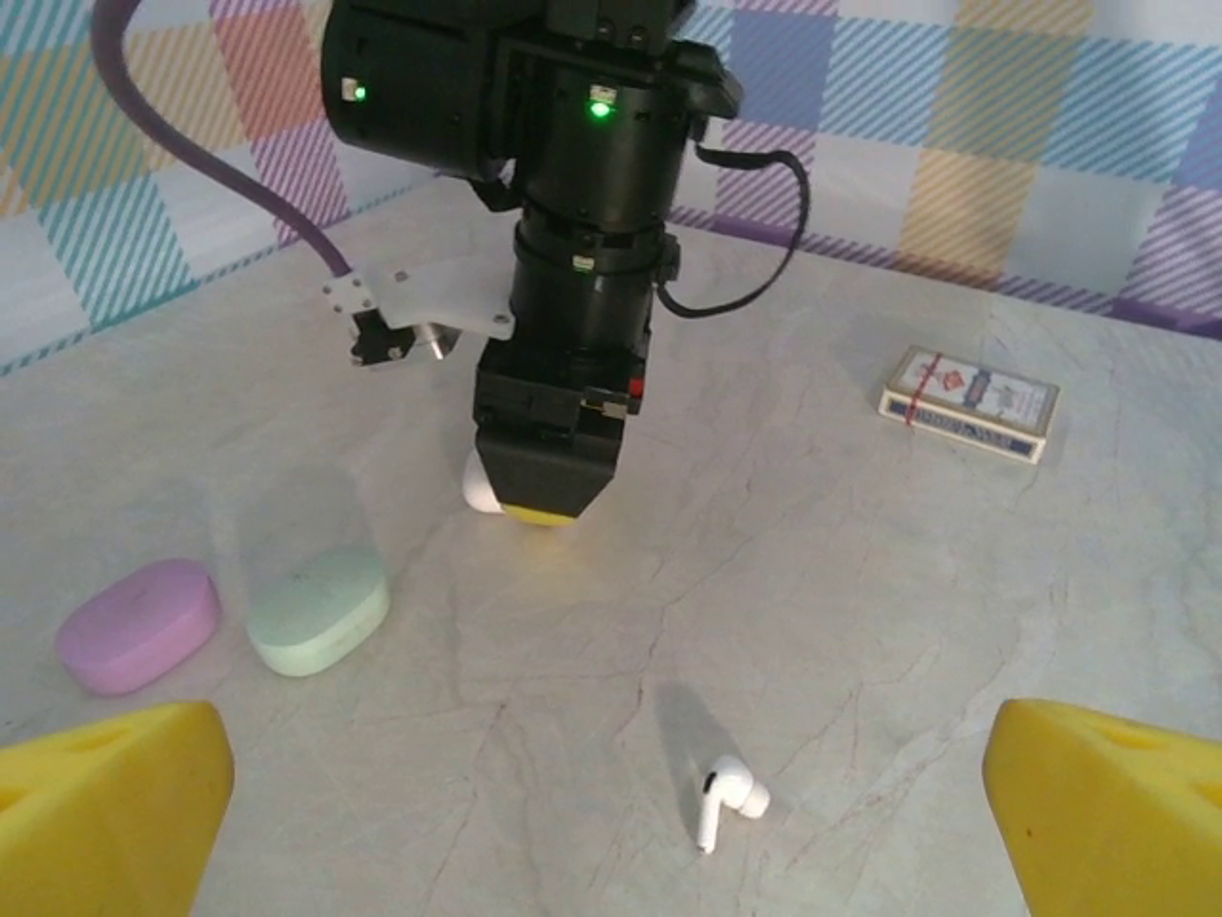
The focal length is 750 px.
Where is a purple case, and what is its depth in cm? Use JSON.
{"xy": [134, 623], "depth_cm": 29.3}
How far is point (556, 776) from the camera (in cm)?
27.0
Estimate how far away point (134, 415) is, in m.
0.447
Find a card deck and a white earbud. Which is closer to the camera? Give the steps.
Card deck: at (969, 404), depth ≈ 42.1 cm
White earbud: at (728, 799), depth ≈ 25.3 cm
Comparison: 25.3 < 42.1
Answer: white earbud
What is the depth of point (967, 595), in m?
0.335
